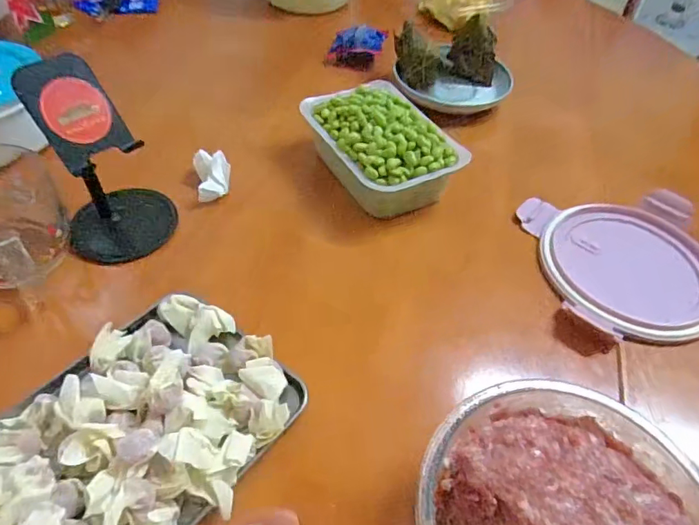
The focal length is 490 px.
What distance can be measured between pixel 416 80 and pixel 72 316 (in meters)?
0.493

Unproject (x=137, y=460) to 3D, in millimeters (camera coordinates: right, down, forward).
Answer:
(-128, 120, 295)

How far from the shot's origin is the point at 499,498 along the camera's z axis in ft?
0.909

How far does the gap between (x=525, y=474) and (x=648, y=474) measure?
77 mm

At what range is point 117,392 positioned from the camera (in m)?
0.329

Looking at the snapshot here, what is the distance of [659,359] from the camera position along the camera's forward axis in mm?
406

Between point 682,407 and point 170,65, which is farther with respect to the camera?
point 170,65

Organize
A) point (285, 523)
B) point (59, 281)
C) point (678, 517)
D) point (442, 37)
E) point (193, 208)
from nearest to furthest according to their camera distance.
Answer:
1. point (285, 523)
2. point (678, 517)
3. point (59, 281)
4. point (193, 208)
5. point (442, 37)

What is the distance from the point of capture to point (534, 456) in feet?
0.950

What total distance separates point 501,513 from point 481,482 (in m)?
0.019

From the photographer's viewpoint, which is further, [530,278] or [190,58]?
[190,58]

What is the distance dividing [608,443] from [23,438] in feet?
1.216

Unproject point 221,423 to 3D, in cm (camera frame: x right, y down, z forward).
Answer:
(-8.6, 10.8, 32.7)

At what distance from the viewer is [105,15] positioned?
82.1cm

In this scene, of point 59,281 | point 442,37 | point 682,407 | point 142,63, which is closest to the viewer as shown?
point 682,407

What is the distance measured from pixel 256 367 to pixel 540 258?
287 millimetres

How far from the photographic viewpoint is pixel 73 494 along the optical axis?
0.300 meters

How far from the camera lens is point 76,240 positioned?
1.455 feet

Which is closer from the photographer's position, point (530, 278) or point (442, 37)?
point (530, 278)

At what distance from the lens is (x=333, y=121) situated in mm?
513

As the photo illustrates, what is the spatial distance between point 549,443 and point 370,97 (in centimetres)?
39.0

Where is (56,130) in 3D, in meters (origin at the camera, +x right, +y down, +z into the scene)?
(-0.224, -0.101, 0.373)

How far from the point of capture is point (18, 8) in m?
0.698
